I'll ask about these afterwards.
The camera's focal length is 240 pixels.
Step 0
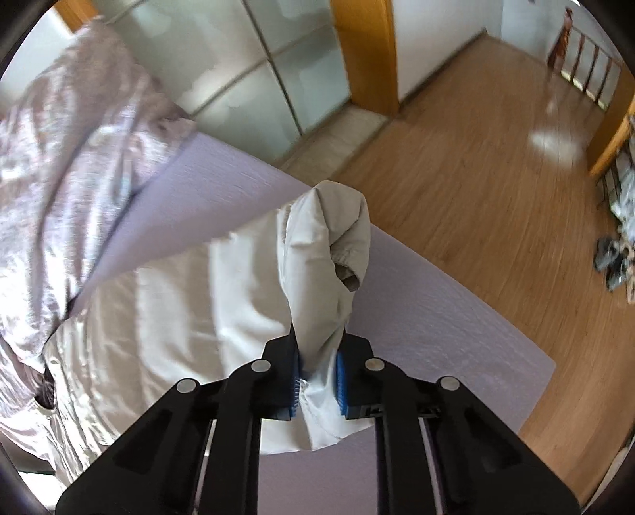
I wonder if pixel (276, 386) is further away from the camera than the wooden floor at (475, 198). Nope
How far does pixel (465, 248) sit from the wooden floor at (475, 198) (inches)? Approximately 10.0 inches
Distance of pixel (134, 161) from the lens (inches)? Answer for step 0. Approximately 9.5 inches
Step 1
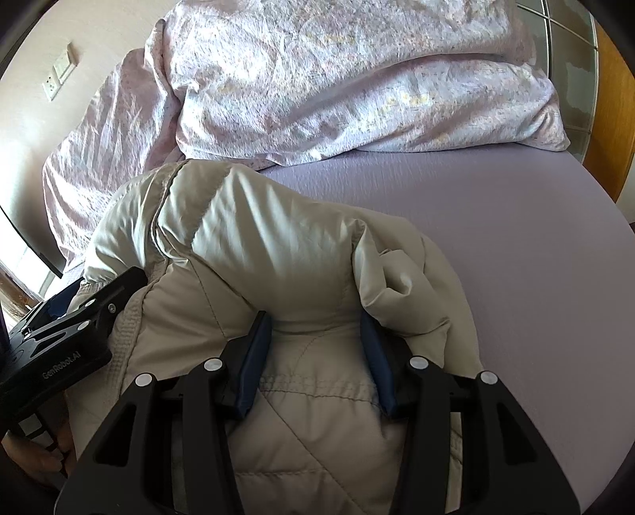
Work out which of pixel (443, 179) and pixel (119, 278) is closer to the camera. Pixel (119, 278)
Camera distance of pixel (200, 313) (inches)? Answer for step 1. Approximately 4.1 inches
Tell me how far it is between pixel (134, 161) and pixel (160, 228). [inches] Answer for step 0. Approximately 4.9 inches
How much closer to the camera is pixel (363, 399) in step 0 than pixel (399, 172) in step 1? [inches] 6.9 inches
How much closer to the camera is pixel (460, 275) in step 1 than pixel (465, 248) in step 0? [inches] 25.9 inches
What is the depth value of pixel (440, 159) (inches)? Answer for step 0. Approximately 37.8 inches
